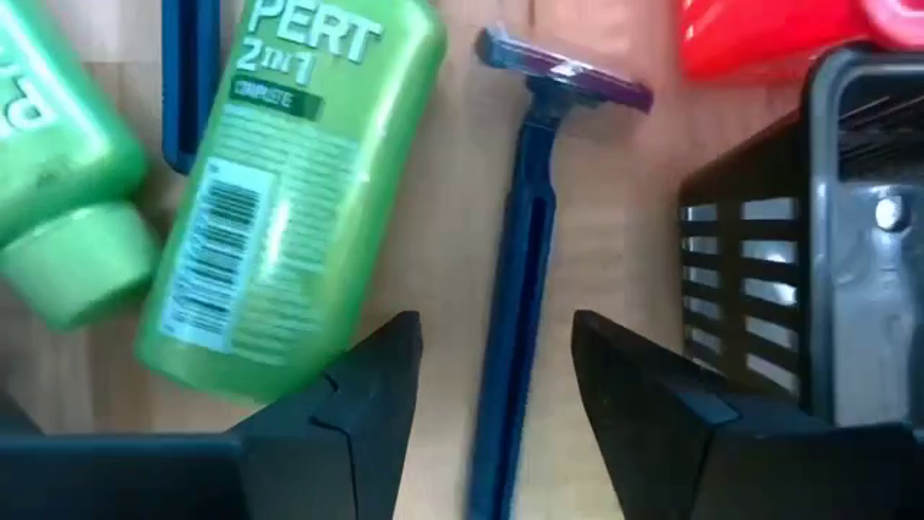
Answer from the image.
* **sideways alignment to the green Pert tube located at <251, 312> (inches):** 1.7 to the left
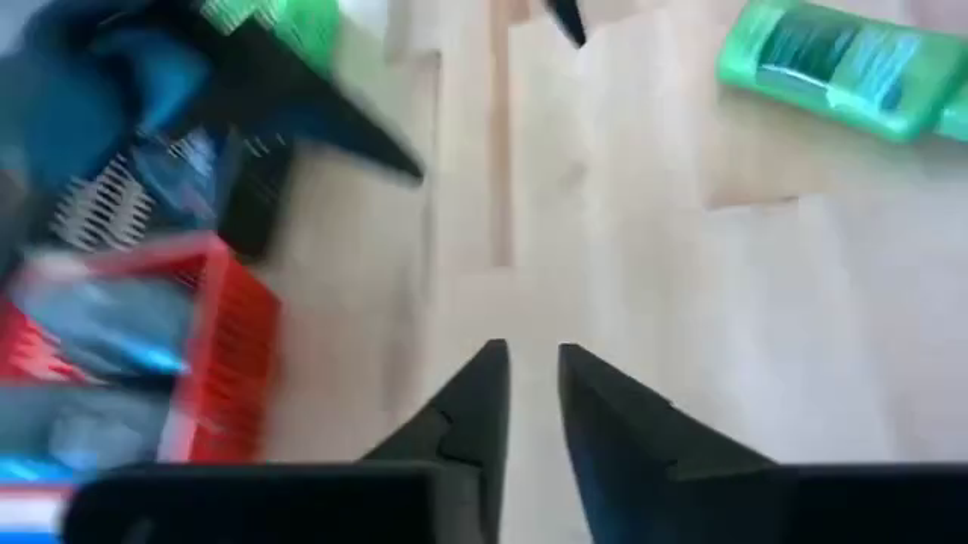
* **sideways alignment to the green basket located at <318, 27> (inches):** 5.0 to the left
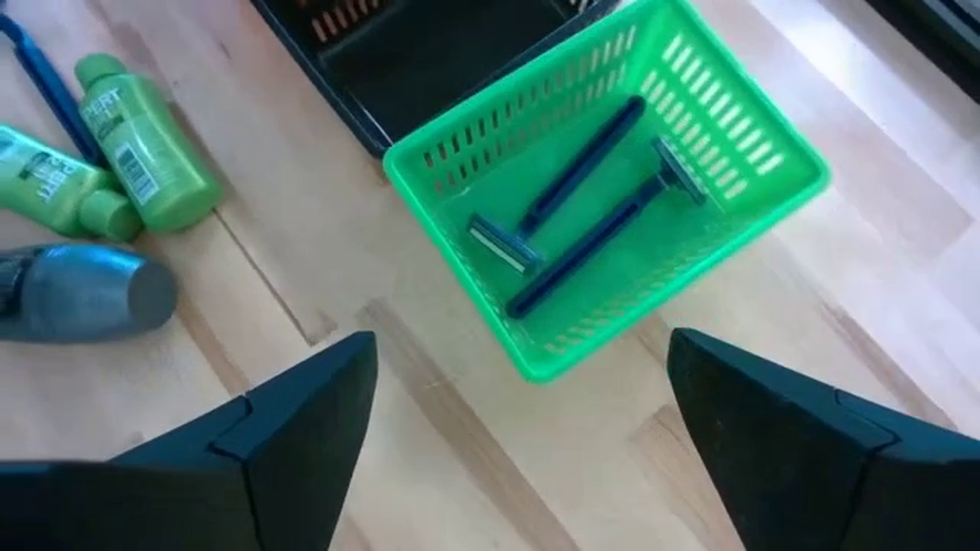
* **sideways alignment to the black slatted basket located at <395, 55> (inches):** 2.4 to the left
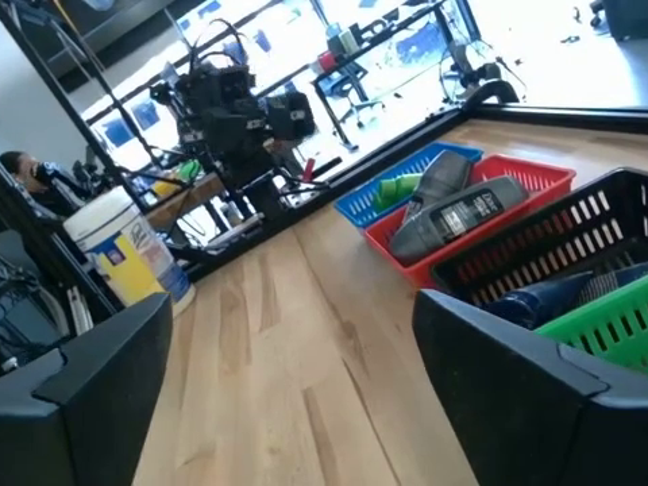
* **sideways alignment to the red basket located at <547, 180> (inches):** 9.0 to the right
